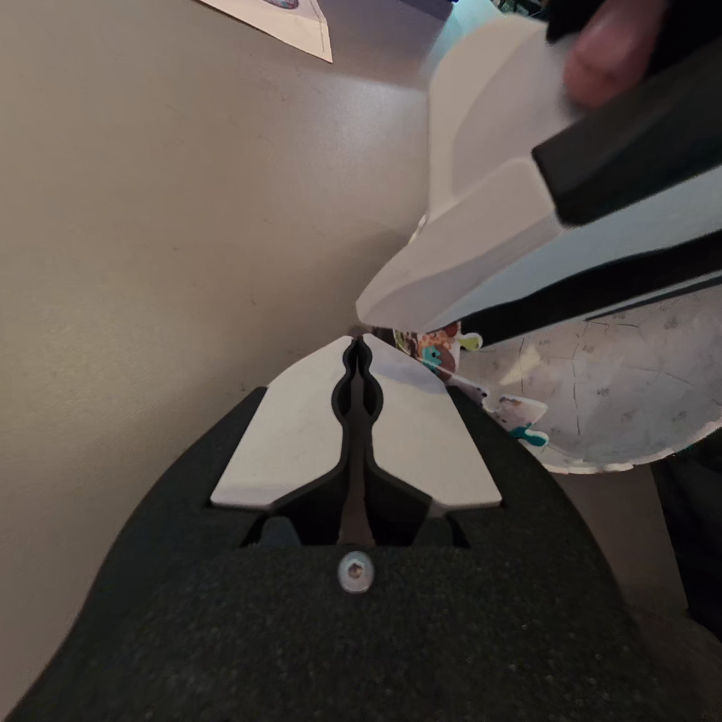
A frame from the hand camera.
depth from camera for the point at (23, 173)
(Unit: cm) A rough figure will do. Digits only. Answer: 11
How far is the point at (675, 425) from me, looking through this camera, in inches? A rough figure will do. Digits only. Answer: 4
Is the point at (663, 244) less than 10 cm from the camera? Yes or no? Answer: yes
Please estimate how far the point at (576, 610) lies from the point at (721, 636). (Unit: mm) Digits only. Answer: 374
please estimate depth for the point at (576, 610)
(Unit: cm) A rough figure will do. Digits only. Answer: 5
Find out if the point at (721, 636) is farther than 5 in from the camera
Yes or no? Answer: yes
